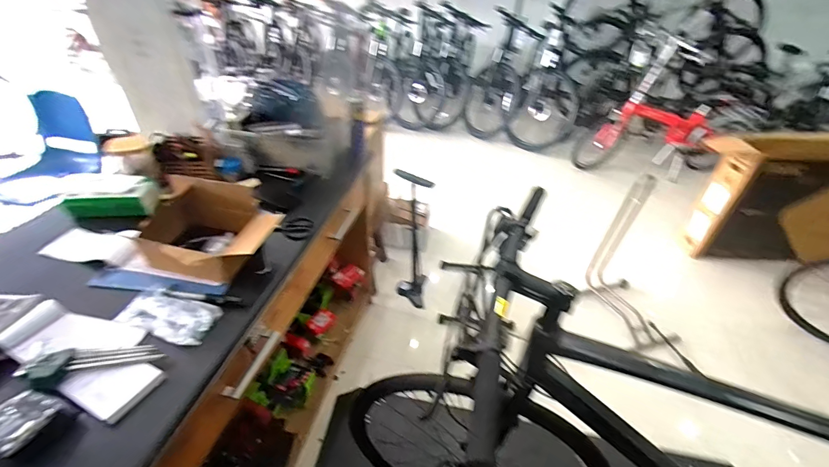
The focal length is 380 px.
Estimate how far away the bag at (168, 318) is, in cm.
82.5
